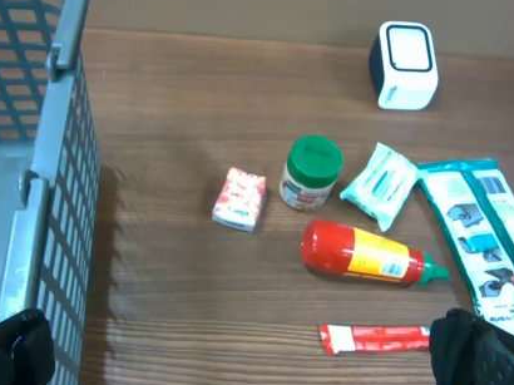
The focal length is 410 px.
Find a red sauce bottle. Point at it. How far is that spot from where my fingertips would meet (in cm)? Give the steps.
Where the fingertips would meet: at (243, 330), depth: about 9.5 cm
Red sauce bottle: at (345, 252), depth: about 45.7 cm
Ahead = object depth - fingertip depth = 45.7 - 9.5 = 36.2 cm
Right of the fingertips: about 11.1 cm
Down from the fingertips: about 4.1 cm
Straight-line distance = sqrt(ahead^2 + right^2 + down^2) = sqrt(36.2^2 + 11.1^2 + 4.1^2) = 38.1 cm
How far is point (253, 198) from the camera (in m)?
0.518
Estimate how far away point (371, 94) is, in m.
0.687
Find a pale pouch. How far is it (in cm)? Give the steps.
Position in the image: (379, 189)
Edges: (362, 170), (403, 201)
Apparent size = sqrt((403 - 362)^2 + (201 - 170)^2) = 51 px
True size: about 6.8 cm
Distance = focal length * true size / apparent size = 410 * 6.8 / 51 = 54.7 cm
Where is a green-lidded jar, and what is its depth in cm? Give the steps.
Position in the image: (315, 161)
Edges: (292, 207), (326, 139)
Apparent size = sqrt((326 - 292)^2 + (207 - 139)^2) = 76 px
True size: about 9.8 cm
Distance = focal length * true size / apparent size = 410 * 9.8 / 76 = 52.9 cm
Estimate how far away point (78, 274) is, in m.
0.372
